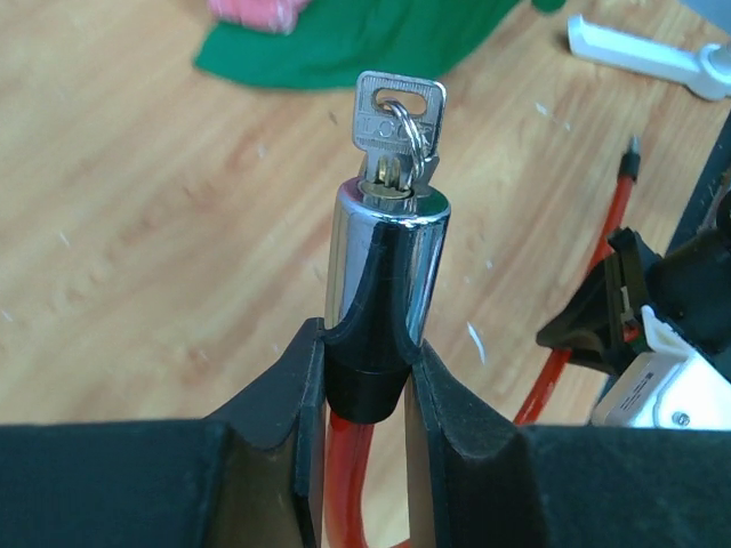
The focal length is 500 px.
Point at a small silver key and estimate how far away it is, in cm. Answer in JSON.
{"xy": [380, 136], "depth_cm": 9.7}
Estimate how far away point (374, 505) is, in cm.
34.8
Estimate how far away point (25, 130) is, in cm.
38.2
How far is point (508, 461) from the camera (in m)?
0.043
